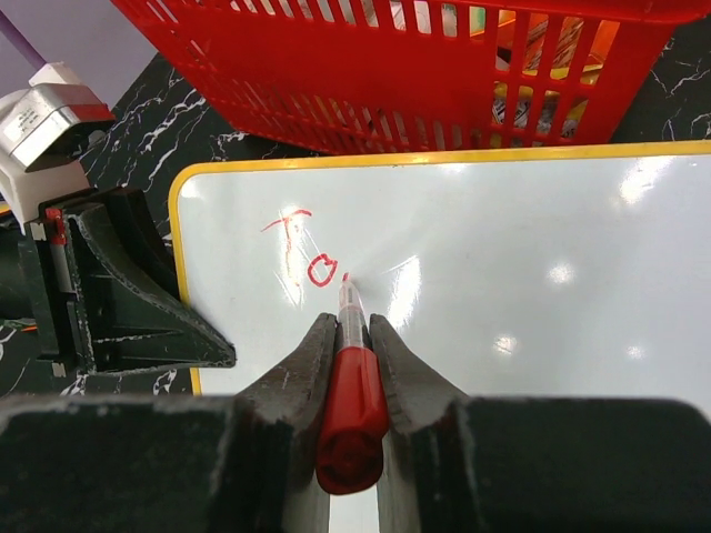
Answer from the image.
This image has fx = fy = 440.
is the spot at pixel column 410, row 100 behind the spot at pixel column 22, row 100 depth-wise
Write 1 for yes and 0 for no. 1
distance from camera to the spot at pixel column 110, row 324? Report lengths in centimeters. 26.6 centimetres
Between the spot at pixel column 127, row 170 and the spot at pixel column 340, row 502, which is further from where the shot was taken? the spot at pixel column 127, row 170
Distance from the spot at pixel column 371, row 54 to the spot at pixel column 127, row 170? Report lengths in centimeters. 40.6 centimetres
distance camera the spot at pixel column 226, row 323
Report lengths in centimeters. 27.5 centimetres
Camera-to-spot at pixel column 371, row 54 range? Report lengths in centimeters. 28.5 centimetres
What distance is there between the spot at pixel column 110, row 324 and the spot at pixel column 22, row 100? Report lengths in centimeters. 13.0 centimetres
